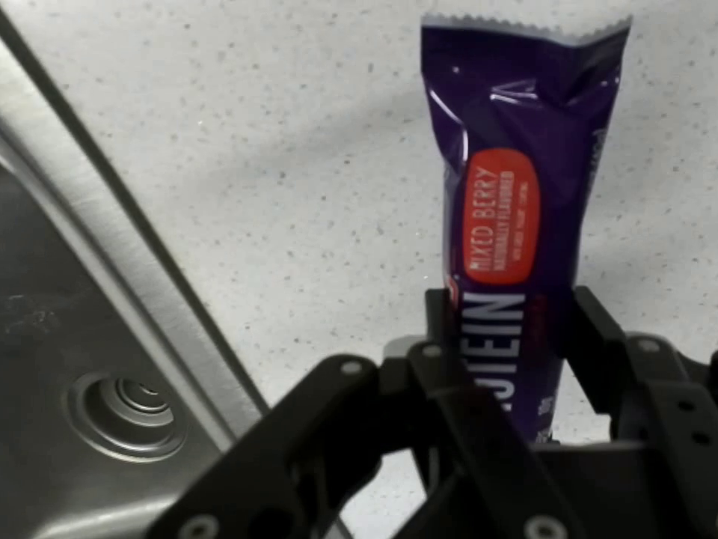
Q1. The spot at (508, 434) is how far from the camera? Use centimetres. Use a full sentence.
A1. From the lens, the spot at (508, 434) is about 8.8 cm away.

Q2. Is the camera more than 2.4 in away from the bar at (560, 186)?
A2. yep

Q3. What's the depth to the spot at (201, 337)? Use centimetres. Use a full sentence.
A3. Along the camera's viewing axis, the spot at (201, 337) is 30.8 cm out.

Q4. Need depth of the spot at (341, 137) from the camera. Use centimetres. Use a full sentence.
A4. Looking through the camera, the spot at (341, 137) is about 24.6 cm away.

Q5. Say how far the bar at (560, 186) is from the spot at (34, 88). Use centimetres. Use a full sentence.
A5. The distance from the bar at (560, 186) to the spot at (34, 88) is 23.1 cm.

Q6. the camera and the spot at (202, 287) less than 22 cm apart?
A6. nope

